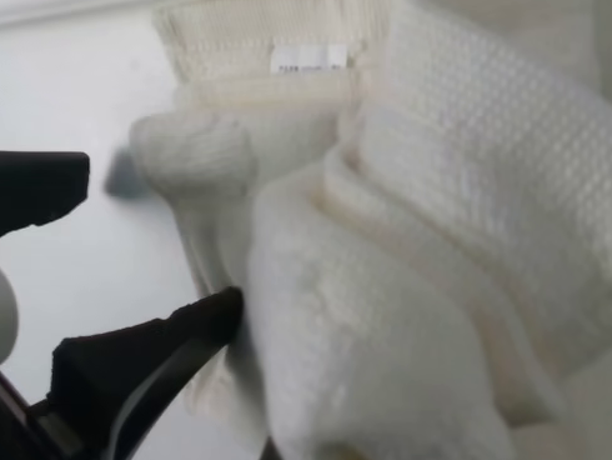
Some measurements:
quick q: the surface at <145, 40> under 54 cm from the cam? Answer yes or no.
Yes
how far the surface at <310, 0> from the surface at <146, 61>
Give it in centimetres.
~7.0 cm
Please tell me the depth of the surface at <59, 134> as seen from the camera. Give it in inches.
That's 12.1 in.
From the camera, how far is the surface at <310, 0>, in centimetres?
Depth: 22.5 cm.
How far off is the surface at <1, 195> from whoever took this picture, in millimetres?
Around 251 mm.
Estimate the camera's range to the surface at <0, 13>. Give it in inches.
I'd say 12.2 in.
